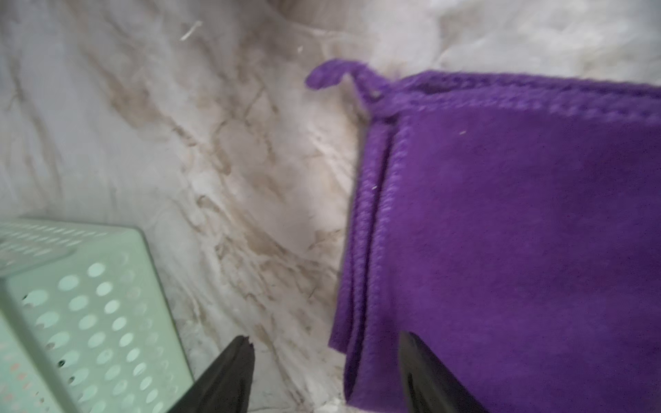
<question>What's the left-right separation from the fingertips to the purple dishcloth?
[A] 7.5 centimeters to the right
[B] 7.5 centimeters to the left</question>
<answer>[A] 7.5 centimeters to the right</answer>
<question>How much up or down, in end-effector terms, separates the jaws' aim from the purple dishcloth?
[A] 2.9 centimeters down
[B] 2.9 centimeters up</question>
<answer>[B] 2.9 centimeters up</answer>
